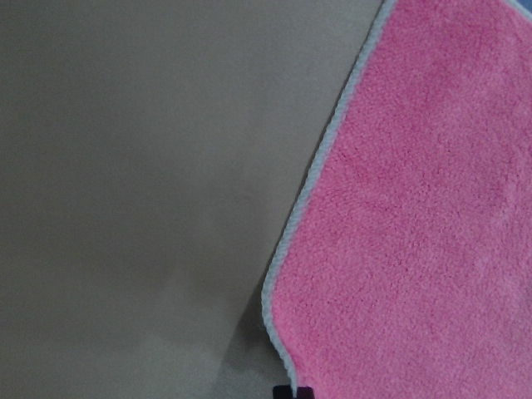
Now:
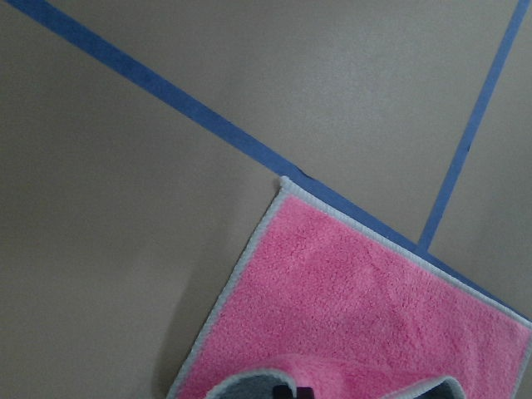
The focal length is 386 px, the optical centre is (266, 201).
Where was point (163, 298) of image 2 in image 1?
[300, 51]
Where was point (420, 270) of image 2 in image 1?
out of view
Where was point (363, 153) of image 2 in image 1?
out of view
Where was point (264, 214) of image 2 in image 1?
out of view
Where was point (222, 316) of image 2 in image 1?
[362, 79]
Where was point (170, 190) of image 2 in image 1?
out of view
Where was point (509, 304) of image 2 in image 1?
out of view
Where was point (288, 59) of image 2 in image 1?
out of view
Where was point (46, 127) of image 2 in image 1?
out of view
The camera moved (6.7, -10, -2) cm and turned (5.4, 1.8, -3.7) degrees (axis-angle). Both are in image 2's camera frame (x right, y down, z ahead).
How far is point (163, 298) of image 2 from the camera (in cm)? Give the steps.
In image 1: (300, 51)
Lens distortion: small
Without the rotation = (300, 51) rotated by (-5.4, -1.8, 3.7) degrees = (295, 94)
Parallax in y = 94 − 298 = -204 px
Pixels from centre = 94 − 201 = -107 px
Depth = (focal length × move down − pixels from centre × move ahead) / parallax = (386 × (-10) − (-107) × (-2)) / (-204) = (-3860 − 214) / (-204) = -4074 / (-204) = 20.0 cm
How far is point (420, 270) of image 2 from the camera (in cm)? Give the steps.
In image 1: out of view, so can't triangulate
Depth by eye ≈ 25.8 cm
